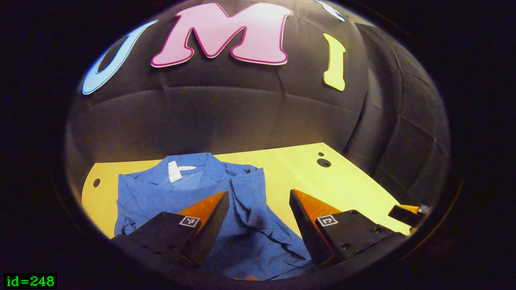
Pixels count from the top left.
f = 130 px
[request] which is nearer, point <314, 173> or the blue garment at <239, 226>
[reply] The blue garment at <239, 226>.
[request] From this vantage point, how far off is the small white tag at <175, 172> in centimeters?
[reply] 29.8 cm.
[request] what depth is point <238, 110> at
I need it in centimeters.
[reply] 36.9 cm.
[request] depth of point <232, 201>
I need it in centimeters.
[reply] 24.6 cm.
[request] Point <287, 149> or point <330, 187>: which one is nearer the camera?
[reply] Point <330, 187>.
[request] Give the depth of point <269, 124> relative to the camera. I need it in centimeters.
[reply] 43.4 cm.
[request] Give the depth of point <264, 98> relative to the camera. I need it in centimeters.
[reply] 37.3 cm.
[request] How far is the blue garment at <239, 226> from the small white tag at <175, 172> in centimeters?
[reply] 23.5 cm.
